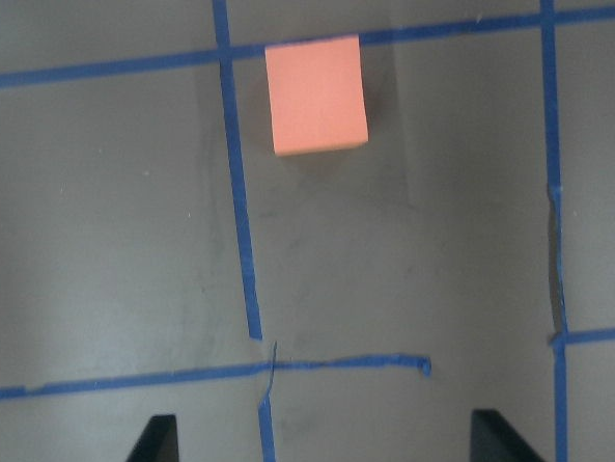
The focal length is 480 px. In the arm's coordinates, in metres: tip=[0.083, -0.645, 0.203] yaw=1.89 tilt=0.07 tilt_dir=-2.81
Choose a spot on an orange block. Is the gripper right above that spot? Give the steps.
Orange block: pixel (314, 77)
Spot straight below the gripper: (303, 314)
Gap right in the picture ≈ 0.008 m
Gap up in the picture ≈ 0.163 m
Picture right, in the arm's axes = (cos(yaw), sin(yaw)) = (cos(1.89), sin(1.89)) = (-0.314, 0.949)
Picture up, in the arm's axes = (-sin(yaw), cos(yaw)) = (-0.949, -0.314)
Move = gap right · picture right + gap up · picture up = 0.008 · (-0.314, 0.949) + 0.163 · (-0.949, -0.314) = (-0.157, -0.044) m
Target = tip + move = (0.083, -0.645) + (-0.157, -0.044) = (-0.074, -0.689) m
Distance to move = √((-0.157)² + (-0.044)²) = 0.163 m
Lined up (within 0.02 m)? 0.163 ≥ 0.02, so no
